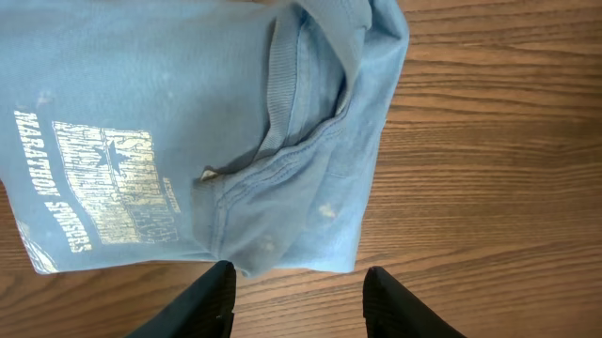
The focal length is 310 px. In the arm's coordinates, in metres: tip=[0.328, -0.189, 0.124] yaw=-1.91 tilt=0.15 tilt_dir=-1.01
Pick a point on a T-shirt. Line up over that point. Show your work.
T-shirt: pixel (193, 109)
Where the gripper would land: (286, 172)
Error right in the image ≈ -0.053 m
Error up in the image ≈ 0.038 m
Image right, in the arm's axes = (cos(yaw), sin(yaw)) = (cos(-1.91), sin(-1.91)) = (-0.333, -0.943)
Image up, in the arm's axes = (-sin(yaw), cos(yaw)) = (0.943, -0.333)
Move = error right × image right + error up × image up = -0.053 × (-0.333, -0.943) + 0.038 × (0.943, -0.333) = (0.053, 0.037) m
New position = tip + move = (0.328, -0.189) + (0.053, 0.037) = (0.381, -0.152) m
Length of the move = √(0.053² + 0.037²) = 0.065 m
Lined up to begin with (within 0.02 m)? 0.065 ≥ 0.02, so no
